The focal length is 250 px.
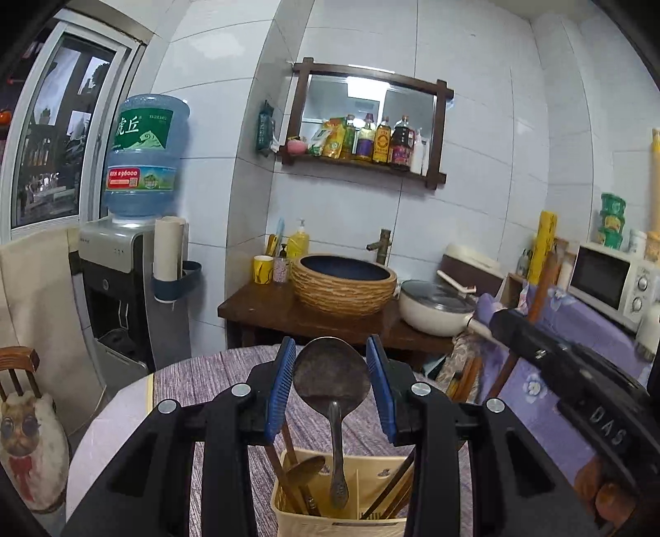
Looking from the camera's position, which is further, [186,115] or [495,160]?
[495,160]

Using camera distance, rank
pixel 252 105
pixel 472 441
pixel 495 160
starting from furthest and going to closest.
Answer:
pixel 495 160
pixel 252 105
pixel 472 441

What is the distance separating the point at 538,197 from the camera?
99.3cm

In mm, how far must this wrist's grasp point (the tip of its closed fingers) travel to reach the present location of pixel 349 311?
663

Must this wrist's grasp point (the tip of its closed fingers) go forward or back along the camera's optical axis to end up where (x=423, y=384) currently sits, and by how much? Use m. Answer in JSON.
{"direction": "back", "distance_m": 0.053}

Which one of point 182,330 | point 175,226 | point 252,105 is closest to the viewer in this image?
point 175,226

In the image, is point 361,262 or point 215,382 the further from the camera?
point 361,262

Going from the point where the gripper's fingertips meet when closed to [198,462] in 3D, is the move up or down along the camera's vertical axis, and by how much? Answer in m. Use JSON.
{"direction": "down", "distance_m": 0.231}

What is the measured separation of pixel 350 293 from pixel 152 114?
2.641 feet

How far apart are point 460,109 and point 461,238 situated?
66.2cm

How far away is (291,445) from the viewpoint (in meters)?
0.180

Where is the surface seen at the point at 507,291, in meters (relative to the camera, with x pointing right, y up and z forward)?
(0.945, -0.075, 1.118)

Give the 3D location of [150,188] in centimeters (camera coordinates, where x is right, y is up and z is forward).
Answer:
(-51.6, 25.5, 55.6)

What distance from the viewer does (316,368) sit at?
114mm

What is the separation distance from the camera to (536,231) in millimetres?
1043

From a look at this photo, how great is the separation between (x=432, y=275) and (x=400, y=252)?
0.645ft

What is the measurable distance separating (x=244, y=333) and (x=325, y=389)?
760 millimetres

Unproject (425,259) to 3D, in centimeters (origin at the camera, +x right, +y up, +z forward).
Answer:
(44.6, 8.4, 113.4)

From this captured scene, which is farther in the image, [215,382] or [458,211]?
[458,211]

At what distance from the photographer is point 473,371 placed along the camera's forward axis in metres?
0.189

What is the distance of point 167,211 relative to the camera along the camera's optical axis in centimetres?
67.0

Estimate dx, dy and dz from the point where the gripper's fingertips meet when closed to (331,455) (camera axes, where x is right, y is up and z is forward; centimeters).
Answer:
(0.0, -12.4, 5.5)

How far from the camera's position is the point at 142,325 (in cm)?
58.6

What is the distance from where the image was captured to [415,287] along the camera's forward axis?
84.8 centimetres

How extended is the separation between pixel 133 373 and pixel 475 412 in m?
0.916

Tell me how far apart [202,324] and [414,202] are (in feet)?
3.378

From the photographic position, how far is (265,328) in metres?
0.815
